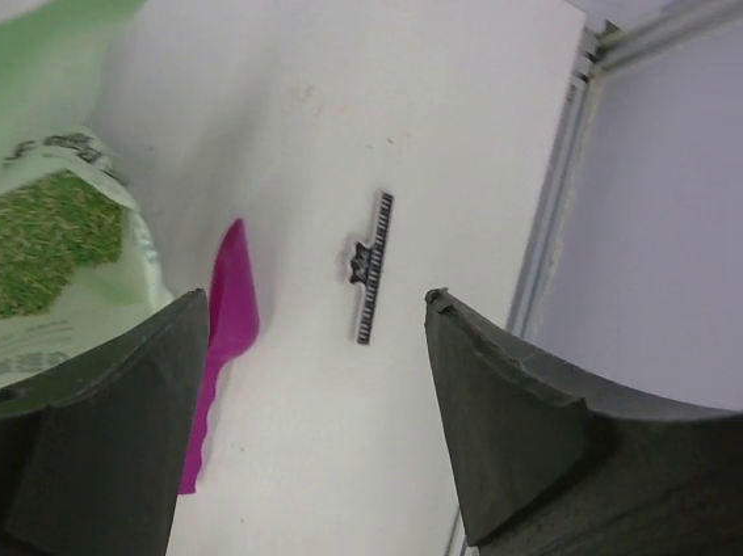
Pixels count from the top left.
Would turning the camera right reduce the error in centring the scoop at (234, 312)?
no
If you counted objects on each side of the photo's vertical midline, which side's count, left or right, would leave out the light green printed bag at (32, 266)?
right
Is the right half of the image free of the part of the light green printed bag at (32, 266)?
yes
